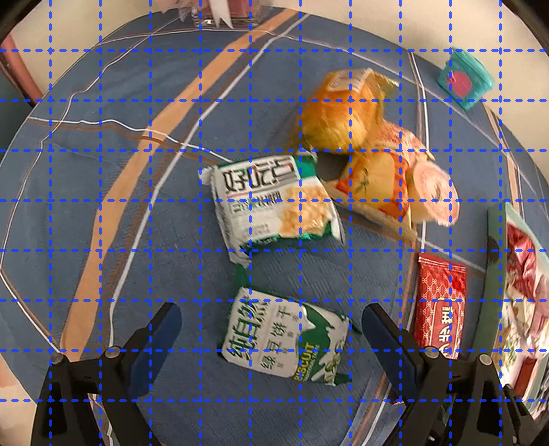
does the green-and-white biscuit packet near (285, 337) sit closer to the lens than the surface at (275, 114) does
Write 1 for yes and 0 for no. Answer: 1
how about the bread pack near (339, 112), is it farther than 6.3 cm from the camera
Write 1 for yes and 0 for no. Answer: 1
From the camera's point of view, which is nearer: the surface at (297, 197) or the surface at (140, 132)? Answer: the surface at (297, 197)
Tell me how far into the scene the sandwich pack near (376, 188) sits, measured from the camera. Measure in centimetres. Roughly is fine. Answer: 12 cm
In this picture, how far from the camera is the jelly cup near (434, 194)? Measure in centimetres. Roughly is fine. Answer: 12 cm
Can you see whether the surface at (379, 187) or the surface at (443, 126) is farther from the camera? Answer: the surface at (443, 126)
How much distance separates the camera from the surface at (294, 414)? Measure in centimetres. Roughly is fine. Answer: 10 cm
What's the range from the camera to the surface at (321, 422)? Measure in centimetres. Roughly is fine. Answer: 10 cm
